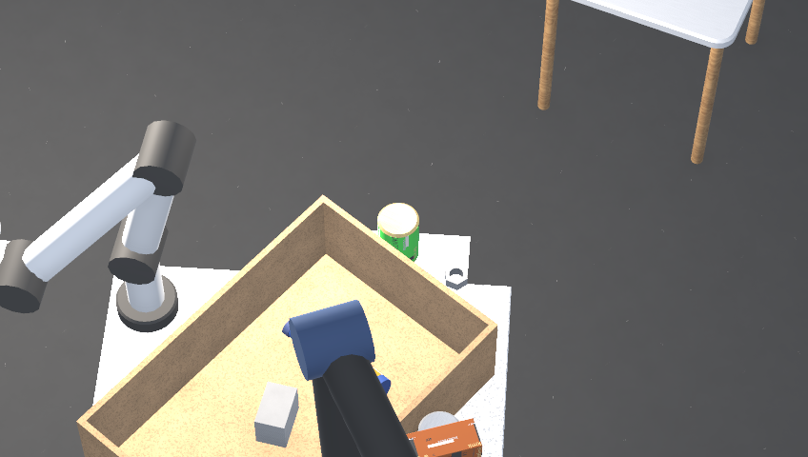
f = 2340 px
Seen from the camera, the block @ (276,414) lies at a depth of 3.97 metres.
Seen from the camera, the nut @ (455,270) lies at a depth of 4.20 metres.
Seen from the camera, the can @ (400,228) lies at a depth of 4.13 metres.
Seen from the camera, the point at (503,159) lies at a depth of 5.40 metres.
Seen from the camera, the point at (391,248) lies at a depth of 4.04 metres.
